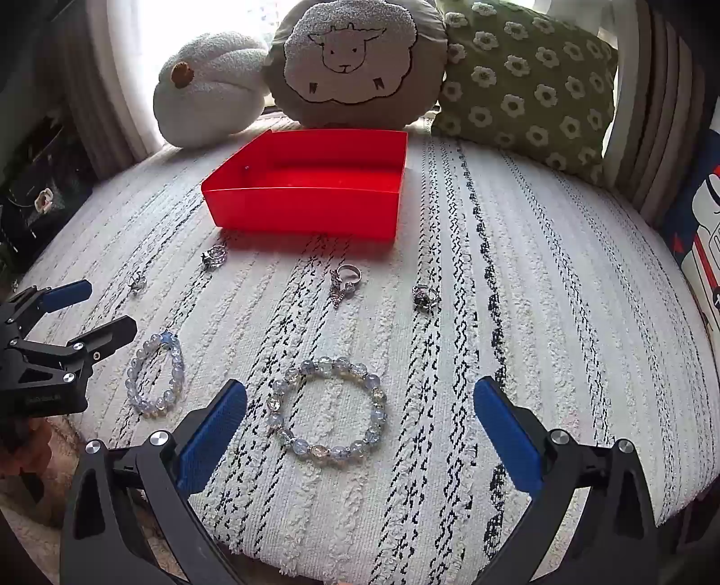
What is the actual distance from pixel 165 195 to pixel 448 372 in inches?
19.55

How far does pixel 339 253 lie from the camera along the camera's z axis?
0.815 feet

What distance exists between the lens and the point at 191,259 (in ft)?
0.837

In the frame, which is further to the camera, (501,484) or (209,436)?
(501,484)

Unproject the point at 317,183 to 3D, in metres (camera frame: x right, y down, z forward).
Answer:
(-0.052, -0.149, 0.331)

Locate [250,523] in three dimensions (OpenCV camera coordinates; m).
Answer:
(-0.063, 0.132, 0.113)

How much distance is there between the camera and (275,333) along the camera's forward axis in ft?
0.648

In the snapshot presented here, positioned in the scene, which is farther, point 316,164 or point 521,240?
point 316,164

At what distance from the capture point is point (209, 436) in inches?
2.88

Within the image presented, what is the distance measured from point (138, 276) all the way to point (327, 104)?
424 millimetres

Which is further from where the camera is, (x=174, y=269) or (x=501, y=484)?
(x=174, y=269)

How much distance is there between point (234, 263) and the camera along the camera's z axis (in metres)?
0.247

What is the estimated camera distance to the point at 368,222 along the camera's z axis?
0.796 ft

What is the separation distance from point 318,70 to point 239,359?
1.611ft

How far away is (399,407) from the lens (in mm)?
161

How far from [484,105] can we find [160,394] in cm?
60.8

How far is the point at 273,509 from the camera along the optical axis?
4.74 inches

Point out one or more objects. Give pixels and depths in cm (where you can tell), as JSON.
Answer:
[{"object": "charm ring", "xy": [347, 279]}, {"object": "dark-stone ring", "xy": [214, 257]}, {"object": "star", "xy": [166, 339], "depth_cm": 18.8}, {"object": "red box", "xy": [306, 214], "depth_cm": 24.6}]
